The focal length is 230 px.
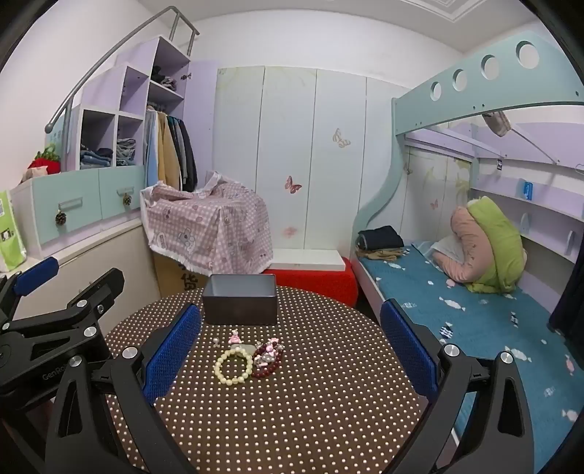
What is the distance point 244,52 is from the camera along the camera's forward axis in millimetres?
1328

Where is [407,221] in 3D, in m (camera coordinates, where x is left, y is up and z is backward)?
(-1.008, 0.184, -1.702)

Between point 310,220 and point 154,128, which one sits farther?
point 310,220

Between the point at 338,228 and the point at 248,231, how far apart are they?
78.7 cm

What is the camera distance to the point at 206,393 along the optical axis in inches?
10.10

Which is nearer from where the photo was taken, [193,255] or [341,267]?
[193,255]

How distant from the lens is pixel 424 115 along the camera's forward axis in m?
1.01

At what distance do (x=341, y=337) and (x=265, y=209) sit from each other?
4.326 ft

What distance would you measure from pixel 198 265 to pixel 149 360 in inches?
38.49

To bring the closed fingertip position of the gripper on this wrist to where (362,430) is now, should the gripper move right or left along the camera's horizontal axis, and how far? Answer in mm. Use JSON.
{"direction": "right", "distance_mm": 95}

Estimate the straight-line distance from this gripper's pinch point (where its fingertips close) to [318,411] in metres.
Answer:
0.22

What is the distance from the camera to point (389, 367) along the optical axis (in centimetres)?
30.9

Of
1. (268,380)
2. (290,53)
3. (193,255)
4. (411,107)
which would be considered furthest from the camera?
(290,53)

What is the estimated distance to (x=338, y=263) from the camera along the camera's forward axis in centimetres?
152.5

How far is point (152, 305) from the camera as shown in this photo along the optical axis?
0.45m

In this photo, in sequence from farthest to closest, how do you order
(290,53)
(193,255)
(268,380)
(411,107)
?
(290,53) > (411,107) > (193,255) > (268,380)

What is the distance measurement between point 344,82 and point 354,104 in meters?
0.21

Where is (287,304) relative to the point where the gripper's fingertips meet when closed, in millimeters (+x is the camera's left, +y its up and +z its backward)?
(2, -103, -374)

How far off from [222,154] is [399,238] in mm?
1468

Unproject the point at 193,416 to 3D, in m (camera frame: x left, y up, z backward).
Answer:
(0.124, -0.230, -0.213)

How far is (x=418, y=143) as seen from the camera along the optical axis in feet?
4.85

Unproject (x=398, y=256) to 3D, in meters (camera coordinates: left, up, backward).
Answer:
(-0.811, -0.097, -1.523)

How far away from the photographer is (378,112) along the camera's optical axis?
1.46 m

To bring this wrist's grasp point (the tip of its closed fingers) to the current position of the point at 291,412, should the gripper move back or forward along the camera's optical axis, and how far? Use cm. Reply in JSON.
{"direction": "forward", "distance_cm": 10.9}

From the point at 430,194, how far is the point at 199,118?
197.0 centimetres

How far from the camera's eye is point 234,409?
0.780 feet
